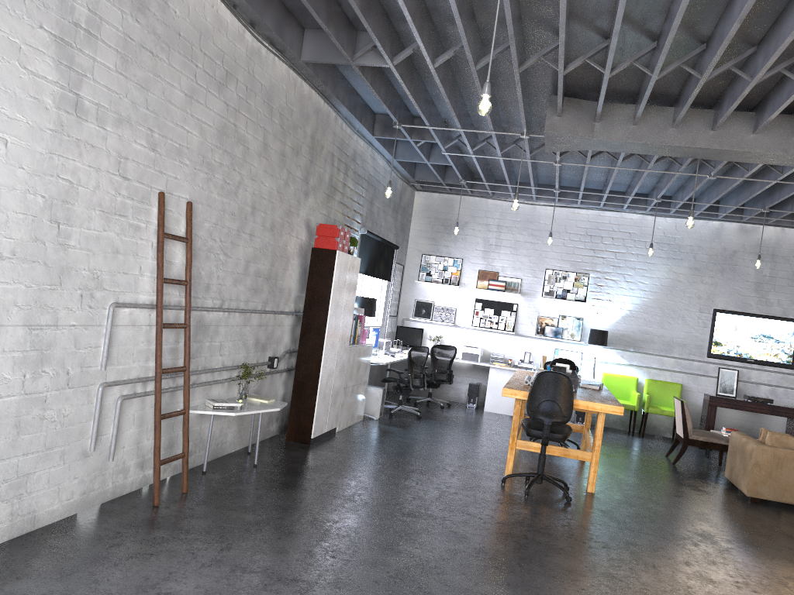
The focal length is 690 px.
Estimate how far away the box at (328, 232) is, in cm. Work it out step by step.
Endpoints: (316, 229), (344, 233)
True span ≈ 30.4 cm
Apparent span = √((344 - 316)² + (233 - 229)²) = 28 px
Depth = focal length · true span / apparent span = 690 · 30.4 / 28 = 749.1 cm
